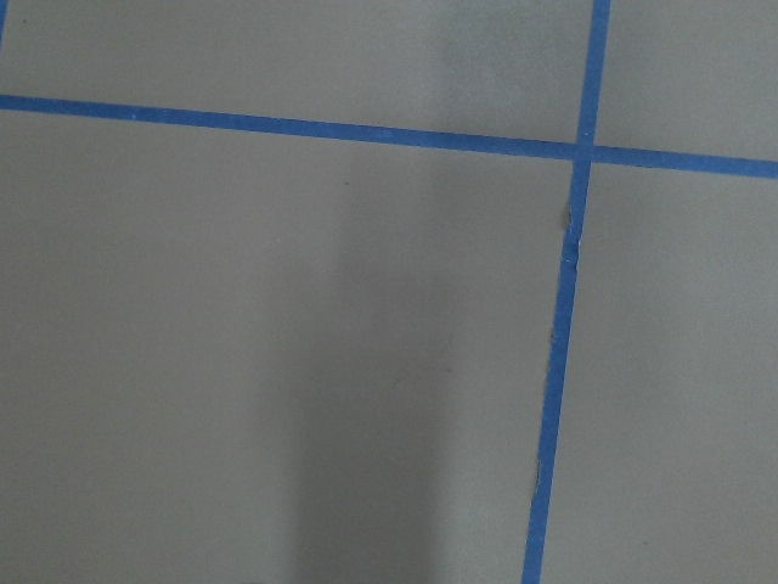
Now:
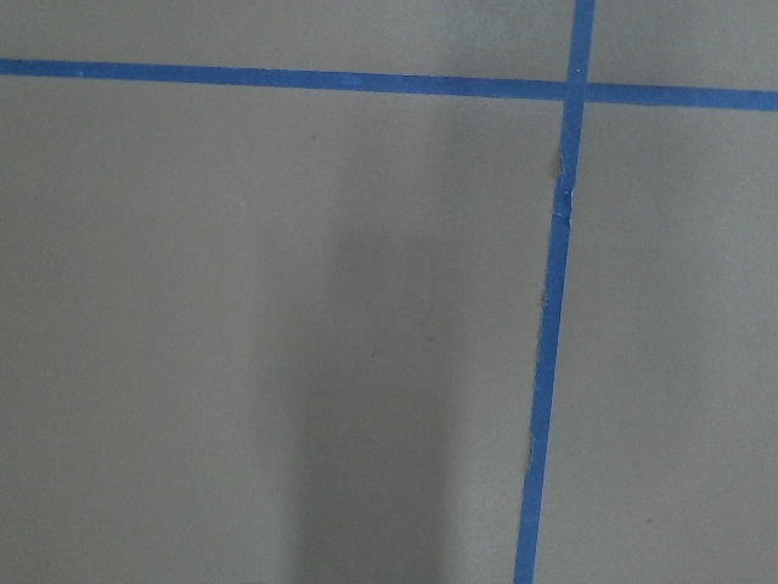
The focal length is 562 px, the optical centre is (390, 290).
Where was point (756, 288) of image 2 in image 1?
[742, 333]
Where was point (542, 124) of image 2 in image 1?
[553, 180]
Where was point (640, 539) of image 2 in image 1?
[636, 560]
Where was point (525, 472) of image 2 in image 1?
[532, 495]
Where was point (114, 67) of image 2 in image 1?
[165, 112]
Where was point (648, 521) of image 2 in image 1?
[644, 543]
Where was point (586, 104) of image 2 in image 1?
[593, 163]
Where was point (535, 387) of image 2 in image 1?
[543, 417]
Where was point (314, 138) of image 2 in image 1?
[347, 184]
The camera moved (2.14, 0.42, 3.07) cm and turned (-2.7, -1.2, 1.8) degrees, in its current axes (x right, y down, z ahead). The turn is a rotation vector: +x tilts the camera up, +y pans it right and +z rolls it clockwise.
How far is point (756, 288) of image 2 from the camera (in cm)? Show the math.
Same point in image 1: (742, 333)
Lens distortion: small
With the camera's turn undone = (742, 333) rotated by (2.7, 1.2, -1.8) degrees = (759, 295)
Shift in y = 295 − 288 = 7 px, too small to triangulate
Depth by eye ≈ 29.0 cm
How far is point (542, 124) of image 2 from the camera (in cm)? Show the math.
Same point in image 1: (553, 180)
Lens distortion: small
With the camera's turn undone = (553, 180) rotated by (2.7, 1.2, -1.8) degrees = (564, 146)
Shift in x = 564 − 542 = 22 px
Pixels from centre = 564 − 390 = 174 px
Depth = (focal length × move right − pixels from centre × move ahead) / shift = (562 × 2.14 − 174 × 3.07) / 22 = (1202.68 − 534.18) / 22 = 668.5 / 22 = 30.4 cm
